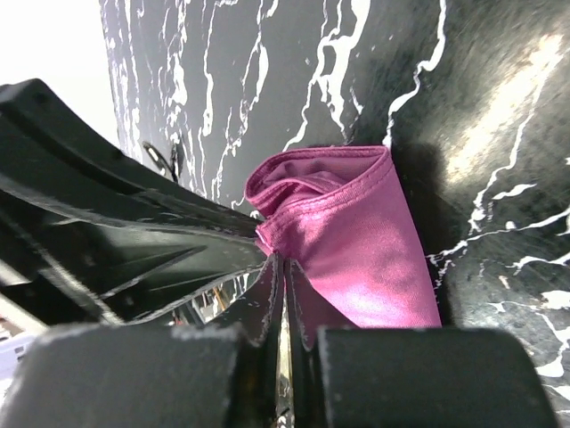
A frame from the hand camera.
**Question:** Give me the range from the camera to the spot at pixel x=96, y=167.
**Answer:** ~5.3 inches.

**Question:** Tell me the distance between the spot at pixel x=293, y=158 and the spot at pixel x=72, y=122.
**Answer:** ~3.7 inches.

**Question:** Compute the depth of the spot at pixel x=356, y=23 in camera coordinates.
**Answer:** ~5.3 inches.

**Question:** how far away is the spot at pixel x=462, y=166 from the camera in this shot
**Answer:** ~4.6 inches.

